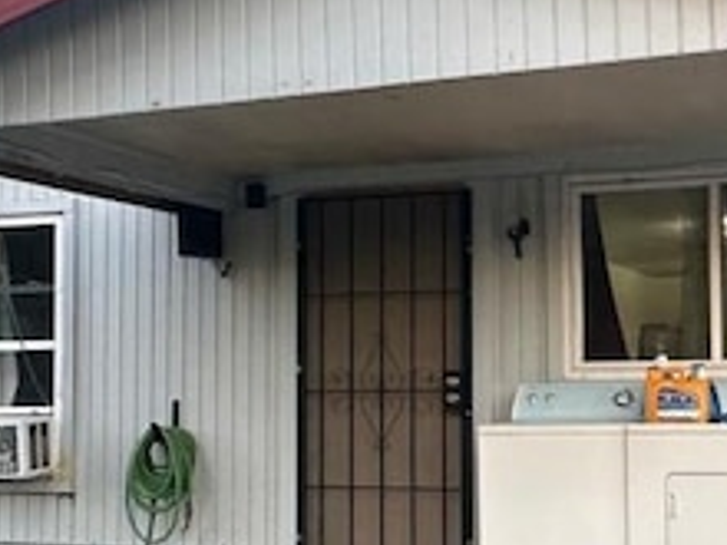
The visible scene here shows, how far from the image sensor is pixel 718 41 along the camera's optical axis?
12.5 feet

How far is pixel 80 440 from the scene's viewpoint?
7.34 m

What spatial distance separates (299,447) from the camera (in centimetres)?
660

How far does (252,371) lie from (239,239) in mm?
701

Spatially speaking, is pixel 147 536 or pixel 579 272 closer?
pixel 579 272

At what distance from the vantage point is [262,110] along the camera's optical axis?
496 cm

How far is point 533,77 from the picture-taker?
14.2 feet

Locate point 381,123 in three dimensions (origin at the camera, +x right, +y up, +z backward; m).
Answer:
(0.08, 0.61, -5.32)

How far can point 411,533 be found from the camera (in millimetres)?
6301

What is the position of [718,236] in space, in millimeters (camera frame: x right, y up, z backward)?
(1589, 165, -5581)

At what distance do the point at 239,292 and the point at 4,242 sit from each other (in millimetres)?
1765

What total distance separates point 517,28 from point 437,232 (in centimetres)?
236

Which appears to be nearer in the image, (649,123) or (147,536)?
(649,123)

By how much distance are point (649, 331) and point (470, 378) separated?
0.92 meters

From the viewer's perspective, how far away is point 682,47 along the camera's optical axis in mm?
3847

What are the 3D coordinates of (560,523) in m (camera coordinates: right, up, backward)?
(0.82, -1.05, -5.22)

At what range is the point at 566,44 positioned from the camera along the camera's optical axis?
13.1ft

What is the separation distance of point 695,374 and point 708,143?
3.40ft

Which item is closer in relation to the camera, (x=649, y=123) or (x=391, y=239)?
(x=649, y=123)

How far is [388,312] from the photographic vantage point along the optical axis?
6.45m

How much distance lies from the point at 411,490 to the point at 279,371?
966mm
